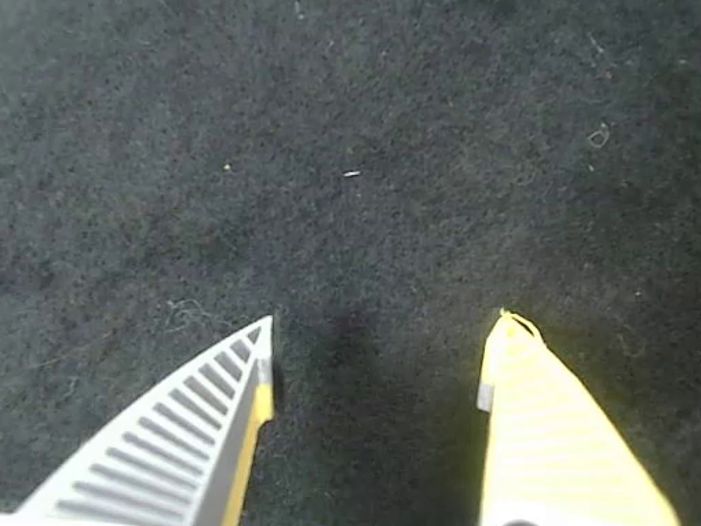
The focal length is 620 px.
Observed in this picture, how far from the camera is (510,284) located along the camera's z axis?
0.142 metres

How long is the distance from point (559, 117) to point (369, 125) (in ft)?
0.136

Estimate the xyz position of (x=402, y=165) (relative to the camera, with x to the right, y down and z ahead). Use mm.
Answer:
(12, -22, 140)

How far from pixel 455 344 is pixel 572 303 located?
27mm

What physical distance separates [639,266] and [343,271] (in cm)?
6.5

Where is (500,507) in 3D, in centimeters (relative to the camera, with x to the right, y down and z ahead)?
(1.8, 3.0, 7.9)

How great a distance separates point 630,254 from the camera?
0.143m

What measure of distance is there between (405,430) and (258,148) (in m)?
0.071

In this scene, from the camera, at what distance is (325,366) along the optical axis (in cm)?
14.2

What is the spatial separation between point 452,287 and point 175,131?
7.1cm

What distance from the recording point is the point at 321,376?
0.142 metres

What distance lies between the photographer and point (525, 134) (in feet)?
0.460

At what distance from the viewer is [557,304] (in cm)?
14.3

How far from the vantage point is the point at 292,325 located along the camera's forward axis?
141mm

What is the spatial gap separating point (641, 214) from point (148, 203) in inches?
4.30

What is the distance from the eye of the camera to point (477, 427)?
5.63 inches

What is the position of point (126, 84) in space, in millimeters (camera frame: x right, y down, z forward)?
(-50, -40, 136)

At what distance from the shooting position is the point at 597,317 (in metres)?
0.143
